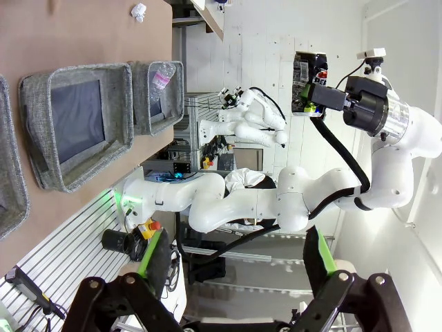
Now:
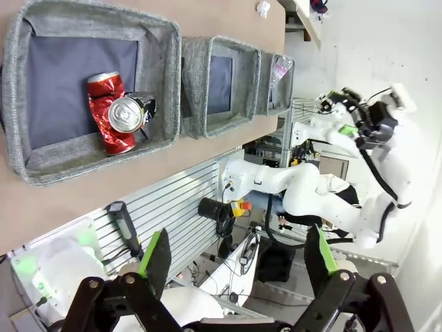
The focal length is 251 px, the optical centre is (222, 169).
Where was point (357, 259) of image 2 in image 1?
[290, 238]
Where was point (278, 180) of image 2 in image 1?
[181, 197]
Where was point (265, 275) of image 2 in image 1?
[201, 275]
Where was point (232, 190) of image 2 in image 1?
[135, 214]
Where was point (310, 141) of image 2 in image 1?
[220, 135]
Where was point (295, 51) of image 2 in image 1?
[198, 44]
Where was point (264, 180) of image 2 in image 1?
[165, 200]
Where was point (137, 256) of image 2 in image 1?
[51, 313]
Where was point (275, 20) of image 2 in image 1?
[158, 21]
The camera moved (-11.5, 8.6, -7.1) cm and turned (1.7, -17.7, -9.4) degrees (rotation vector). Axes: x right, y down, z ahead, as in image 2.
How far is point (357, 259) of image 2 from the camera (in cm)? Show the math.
In image 1: (290, 238)
Lens distortion: too large to triangulate
Depth by eye: about 360.8 cm
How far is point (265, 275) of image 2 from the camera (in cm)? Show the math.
In image 1: (201, 275)
Lens distortion: too large to triangulate
Depth by eye: about 296.1 cm
